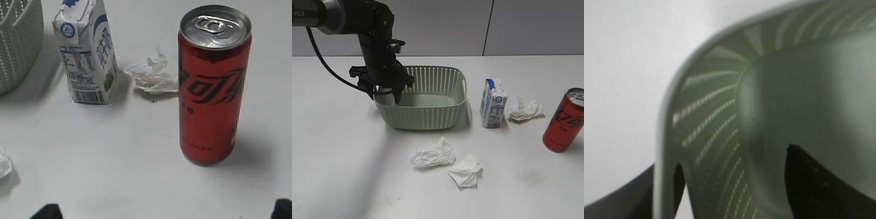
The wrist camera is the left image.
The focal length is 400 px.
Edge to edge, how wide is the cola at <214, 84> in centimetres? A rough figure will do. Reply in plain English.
A gripper closing on the cola at <214, 84> needs an opening of about 5 centimeters.
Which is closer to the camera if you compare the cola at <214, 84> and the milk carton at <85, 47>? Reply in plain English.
Between the cola at <214, 84> and the milk carton at <85, 47>, the one closer to the camera is the cola.
